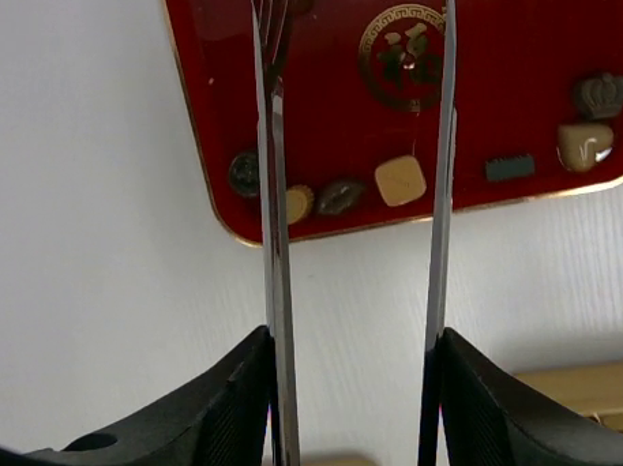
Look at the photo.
Prompt: To push the tan square at (400,179) away from the cream heart at (585,139), should I put my hand on the right or left side of the tan square at (400,179), as seen from the camera?
Response: right

Prompt: In a top-bottom mirrored copy of this photo, which side shows the cream heart at (585,139), right or left?
Response: right

